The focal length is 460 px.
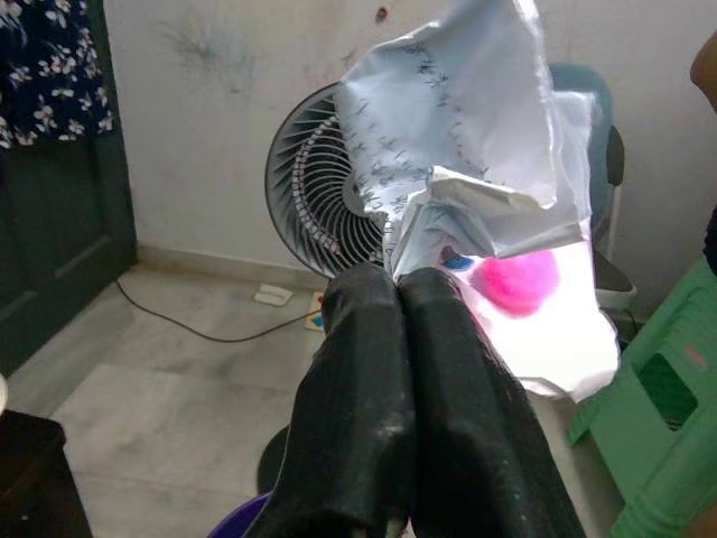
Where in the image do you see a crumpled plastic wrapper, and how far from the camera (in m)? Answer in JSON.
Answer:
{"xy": [471, 168], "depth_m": 0.120}

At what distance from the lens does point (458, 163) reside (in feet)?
0.407

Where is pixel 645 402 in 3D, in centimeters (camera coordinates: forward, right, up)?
(87.6, 56.2, -26.4)

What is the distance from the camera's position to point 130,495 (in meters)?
0.852

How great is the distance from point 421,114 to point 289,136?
431 millimetres

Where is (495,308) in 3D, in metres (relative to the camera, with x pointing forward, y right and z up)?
(0.122, 0.037, -0.011)

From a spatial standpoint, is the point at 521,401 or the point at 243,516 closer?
the point at 521,401

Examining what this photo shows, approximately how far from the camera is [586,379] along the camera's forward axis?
0.121m

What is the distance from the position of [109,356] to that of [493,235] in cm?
122.0

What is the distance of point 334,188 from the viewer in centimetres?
55.3

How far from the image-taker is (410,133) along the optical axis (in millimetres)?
133

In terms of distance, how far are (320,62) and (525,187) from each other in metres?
1.208

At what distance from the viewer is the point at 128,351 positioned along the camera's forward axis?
1142 millimetres

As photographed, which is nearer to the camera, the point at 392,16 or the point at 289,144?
the point at 289,144

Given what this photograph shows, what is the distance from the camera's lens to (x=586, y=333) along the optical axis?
0.402 ft

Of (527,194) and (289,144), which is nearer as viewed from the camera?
(527,194)

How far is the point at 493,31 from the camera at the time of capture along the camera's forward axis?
117 mm
